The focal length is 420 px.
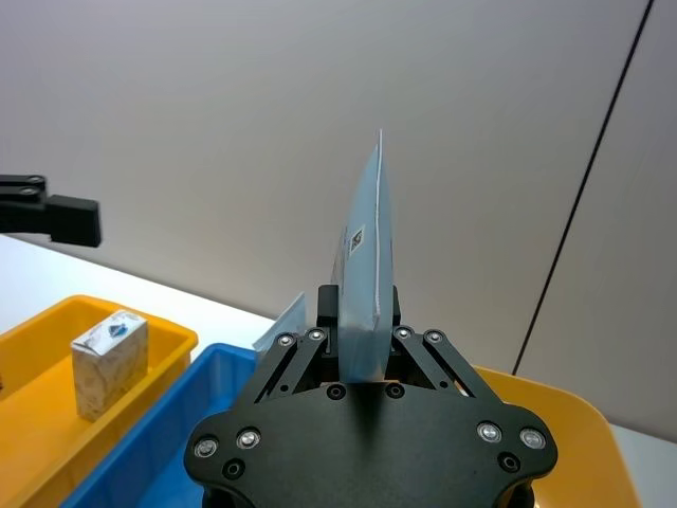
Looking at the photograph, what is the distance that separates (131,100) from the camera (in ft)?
1.707

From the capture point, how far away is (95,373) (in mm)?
366

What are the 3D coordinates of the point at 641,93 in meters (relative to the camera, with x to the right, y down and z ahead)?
(0.261, -0.139, 0.357)

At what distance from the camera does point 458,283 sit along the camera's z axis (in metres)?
0.484

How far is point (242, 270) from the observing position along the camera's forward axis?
1.916 feet

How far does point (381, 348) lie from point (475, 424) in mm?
34

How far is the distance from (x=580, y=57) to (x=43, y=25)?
24.42 inches

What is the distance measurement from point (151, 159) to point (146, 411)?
330mm

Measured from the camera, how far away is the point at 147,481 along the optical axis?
0.358 metres

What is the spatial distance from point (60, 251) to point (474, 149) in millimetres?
648

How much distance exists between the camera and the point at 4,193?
0.508 feet

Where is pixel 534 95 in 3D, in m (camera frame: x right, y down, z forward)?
(0.179, -0.145, 0.380)

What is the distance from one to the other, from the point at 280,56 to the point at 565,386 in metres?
0.497

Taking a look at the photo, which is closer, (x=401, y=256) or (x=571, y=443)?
(x=571, y=443)

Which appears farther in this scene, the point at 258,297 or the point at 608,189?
the point at 258,297

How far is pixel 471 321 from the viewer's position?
499mm

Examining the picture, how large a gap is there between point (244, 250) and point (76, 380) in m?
0.251

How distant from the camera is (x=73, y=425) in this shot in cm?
39.9

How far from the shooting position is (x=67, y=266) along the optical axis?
64.0 centimetres

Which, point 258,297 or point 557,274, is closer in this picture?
point 557,274

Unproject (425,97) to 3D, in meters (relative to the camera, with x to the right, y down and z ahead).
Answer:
(0.083, -0.152, 0.405)
